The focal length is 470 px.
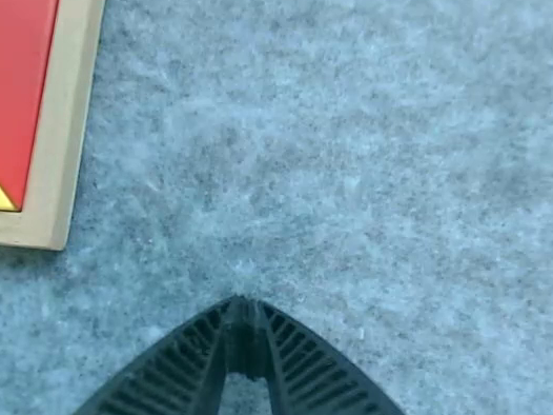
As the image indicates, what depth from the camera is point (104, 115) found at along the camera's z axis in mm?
144

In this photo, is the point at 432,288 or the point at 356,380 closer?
the point at 356,380

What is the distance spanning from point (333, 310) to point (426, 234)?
0.107 feet

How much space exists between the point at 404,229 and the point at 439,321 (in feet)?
0.086

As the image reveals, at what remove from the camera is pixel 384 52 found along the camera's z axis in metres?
0.139

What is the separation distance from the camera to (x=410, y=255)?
129mm

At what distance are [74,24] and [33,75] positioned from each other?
0.062 feet

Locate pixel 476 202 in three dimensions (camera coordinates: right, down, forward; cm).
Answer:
(5.5, -0.1, 13.0)

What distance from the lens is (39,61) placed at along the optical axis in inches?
5.44

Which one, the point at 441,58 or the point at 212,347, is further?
the point at 441,58

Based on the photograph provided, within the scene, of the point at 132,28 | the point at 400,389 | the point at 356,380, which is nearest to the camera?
the point at 356,380

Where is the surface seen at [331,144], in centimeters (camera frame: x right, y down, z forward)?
(1.6, -1.8, 13.6)

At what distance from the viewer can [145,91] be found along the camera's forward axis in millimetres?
144

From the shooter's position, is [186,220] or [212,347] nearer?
[212,347]

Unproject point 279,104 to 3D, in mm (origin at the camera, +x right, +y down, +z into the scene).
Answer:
(1, -30, 139)

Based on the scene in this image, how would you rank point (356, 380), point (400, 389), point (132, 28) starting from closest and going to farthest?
point (356, 380) → point (400, 389) → point (132, 28)

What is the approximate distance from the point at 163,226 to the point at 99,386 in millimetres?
47

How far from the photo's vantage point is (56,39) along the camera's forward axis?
0.456ft

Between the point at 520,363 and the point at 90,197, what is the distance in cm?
12.7

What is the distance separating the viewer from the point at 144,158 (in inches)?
5.51

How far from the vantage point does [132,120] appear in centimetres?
14.2

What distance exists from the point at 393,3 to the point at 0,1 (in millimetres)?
116

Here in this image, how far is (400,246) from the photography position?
13.0cm
